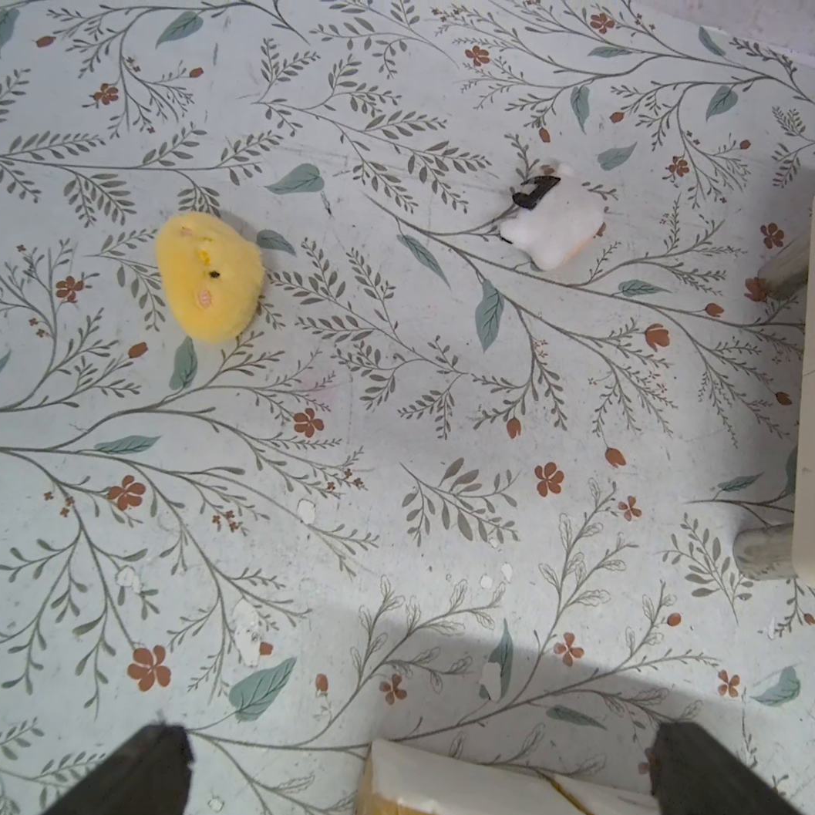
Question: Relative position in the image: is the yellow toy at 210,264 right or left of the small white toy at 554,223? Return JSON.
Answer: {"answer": "left"}

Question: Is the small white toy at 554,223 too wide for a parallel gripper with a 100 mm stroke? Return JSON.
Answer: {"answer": false}

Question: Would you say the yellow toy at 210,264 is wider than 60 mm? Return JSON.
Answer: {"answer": false}

